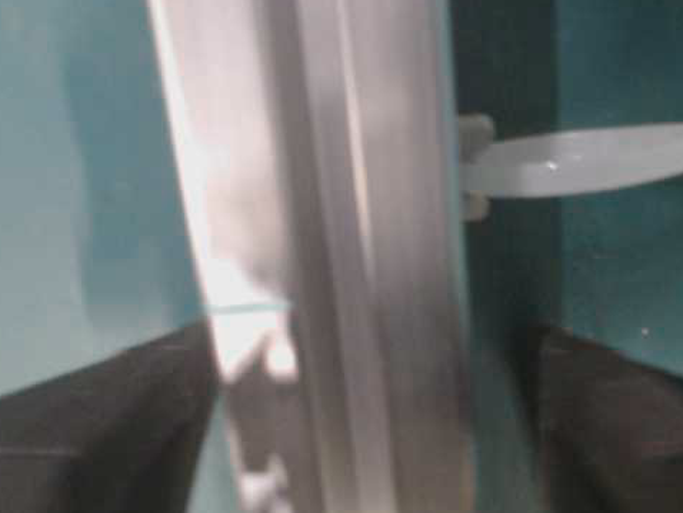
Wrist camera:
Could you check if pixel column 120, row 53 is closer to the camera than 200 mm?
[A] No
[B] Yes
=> B
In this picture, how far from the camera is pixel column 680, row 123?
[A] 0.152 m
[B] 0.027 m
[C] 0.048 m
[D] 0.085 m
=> A
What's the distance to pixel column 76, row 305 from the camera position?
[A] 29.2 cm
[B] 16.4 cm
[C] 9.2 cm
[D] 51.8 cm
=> B
